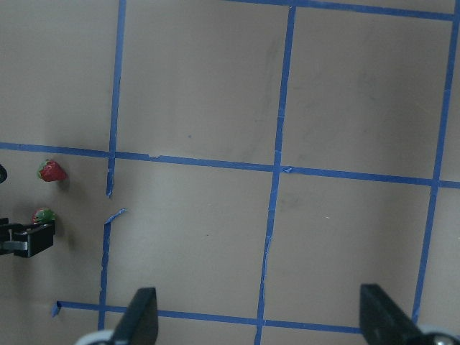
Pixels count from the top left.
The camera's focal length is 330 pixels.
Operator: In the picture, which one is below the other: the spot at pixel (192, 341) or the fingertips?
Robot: The spot at pixel (192, 341) appears below the fingertips in the picture.
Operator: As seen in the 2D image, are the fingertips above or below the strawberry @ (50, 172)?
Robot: The fingertips appear below the strawberry @ (50, 172) in the 2D image.
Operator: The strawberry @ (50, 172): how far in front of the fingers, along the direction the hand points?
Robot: Something like 12 in.
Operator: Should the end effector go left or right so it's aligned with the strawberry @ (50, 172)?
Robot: I'm going with left.
